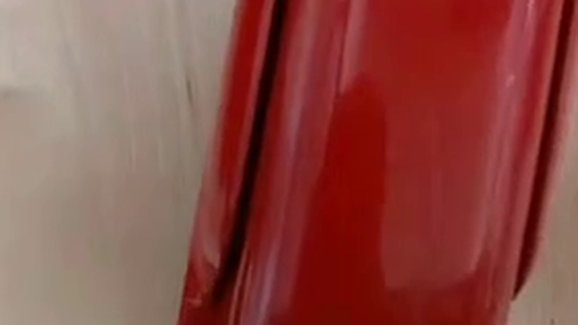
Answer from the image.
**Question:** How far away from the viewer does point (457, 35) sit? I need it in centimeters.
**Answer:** That's 7.1 centimeters.

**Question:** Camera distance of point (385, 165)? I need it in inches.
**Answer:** I'd estimate 2.8 inches.

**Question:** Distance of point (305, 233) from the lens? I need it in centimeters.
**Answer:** About 7.0 centimeters from the camera.

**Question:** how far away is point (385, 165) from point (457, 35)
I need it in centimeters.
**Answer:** Somewhere around 1.5 centimeters.

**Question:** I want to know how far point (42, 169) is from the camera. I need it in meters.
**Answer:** 0.117 meters, roughly.

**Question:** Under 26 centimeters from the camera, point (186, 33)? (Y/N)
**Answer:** Y

